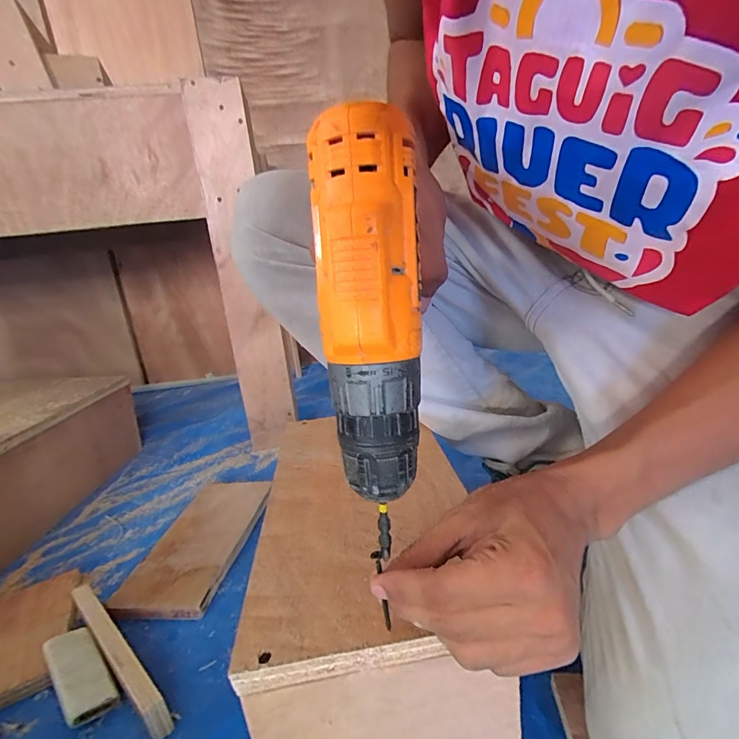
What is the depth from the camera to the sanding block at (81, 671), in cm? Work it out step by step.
Edge pixels: (63, 633), (97, 718)
Actual size parallel to the image plane ≈ 9.2 cm
Apparent size = √((97 - 63)² + (718 - 633)²) = 92 px
Focal length ≈ 400 px
Depth = focal length · actual size / apparent size = 400 · 9.2 / 92 = 40.0 cm
